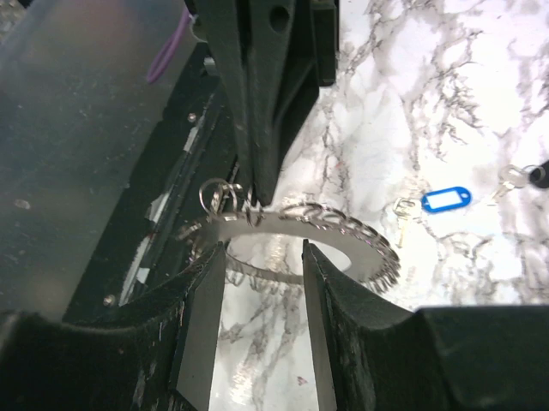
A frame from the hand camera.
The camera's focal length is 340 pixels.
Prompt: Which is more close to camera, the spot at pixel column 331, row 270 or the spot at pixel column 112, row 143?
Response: spot at pixel column 331, row 270

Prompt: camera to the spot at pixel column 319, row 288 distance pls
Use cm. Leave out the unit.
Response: 9.8

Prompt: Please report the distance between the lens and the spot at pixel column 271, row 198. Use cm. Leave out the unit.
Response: 16.4

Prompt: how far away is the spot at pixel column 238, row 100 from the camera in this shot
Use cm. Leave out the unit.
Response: 14.8

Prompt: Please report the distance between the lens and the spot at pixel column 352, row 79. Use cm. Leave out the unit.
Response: 41.9

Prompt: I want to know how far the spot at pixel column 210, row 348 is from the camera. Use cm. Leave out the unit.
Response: 11.7

